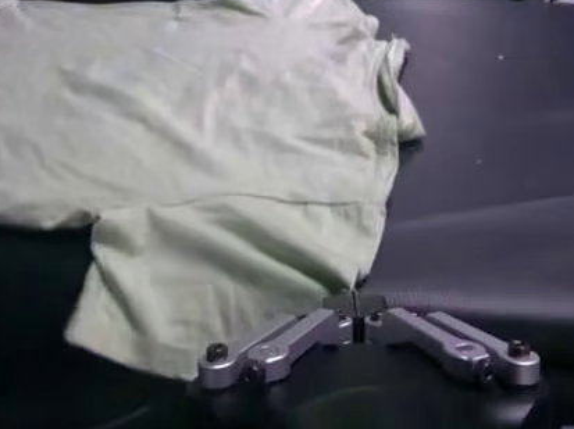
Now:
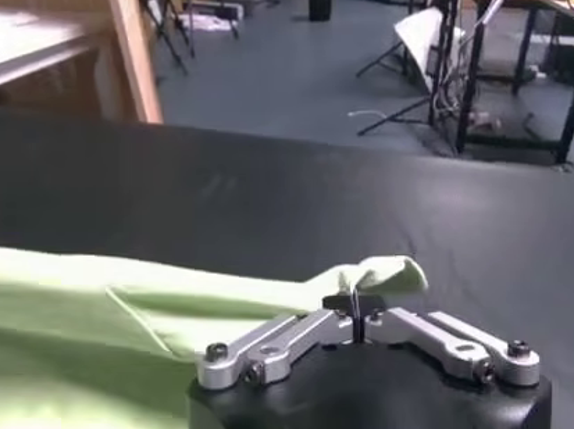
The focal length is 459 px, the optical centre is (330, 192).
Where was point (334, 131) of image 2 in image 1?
hidden
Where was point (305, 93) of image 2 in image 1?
hidden
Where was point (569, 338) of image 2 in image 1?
[484, 62]
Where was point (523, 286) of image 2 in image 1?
[459, 46]
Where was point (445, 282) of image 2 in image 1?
[413, 47]
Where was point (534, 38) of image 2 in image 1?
out of view
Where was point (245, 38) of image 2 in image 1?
out of view
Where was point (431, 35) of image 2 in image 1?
out of view
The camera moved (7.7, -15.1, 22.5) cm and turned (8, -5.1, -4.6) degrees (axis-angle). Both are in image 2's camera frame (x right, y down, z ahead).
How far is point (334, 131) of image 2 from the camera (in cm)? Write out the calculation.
Same point in image 1: hidden, so can't triangulate
Depth by eye: about 249.8 cm
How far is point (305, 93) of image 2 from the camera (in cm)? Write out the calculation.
Same point in image 1: hidden, so can't triangulate
Depth by eye: about 301.2 cm
